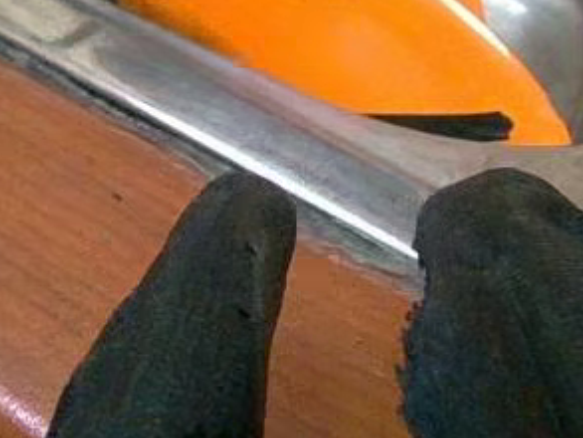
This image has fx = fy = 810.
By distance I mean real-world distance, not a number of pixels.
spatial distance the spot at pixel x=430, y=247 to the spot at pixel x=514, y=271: 19 mm
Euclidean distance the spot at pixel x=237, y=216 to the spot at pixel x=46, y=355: 70 mm
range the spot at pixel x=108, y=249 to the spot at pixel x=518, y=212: 96 mm
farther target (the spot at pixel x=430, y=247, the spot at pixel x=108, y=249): The spot at pixel x=108, y=249
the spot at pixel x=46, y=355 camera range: 145 mm
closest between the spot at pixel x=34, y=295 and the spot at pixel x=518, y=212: The spot at pixel x=518, y=212
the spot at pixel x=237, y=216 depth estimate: 90 mm
